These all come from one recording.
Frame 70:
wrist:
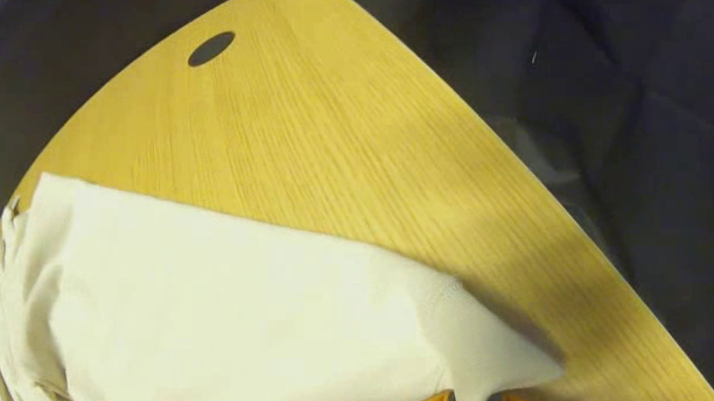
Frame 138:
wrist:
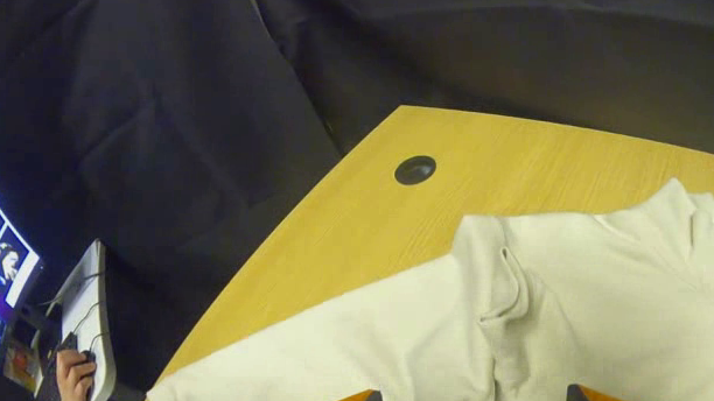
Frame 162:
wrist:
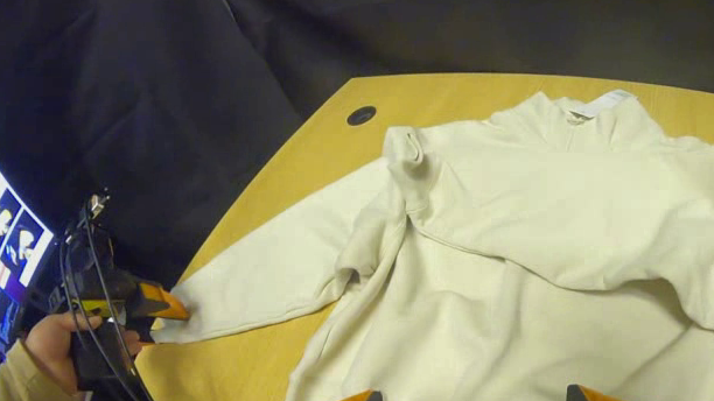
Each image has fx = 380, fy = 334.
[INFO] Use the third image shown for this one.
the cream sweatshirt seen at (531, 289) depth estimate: 29.0 centimetres
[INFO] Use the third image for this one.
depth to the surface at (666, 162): 29.3 centimetres
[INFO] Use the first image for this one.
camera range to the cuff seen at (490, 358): 11.8 centimetres
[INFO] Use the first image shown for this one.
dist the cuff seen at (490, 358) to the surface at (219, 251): 15.0 centimetres
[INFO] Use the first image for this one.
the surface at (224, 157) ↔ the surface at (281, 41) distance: 13.5 centimetres
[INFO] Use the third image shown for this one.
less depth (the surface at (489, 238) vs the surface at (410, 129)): the surface at (489, 238)
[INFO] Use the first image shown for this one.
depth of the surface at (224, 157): 24.1 centimetres
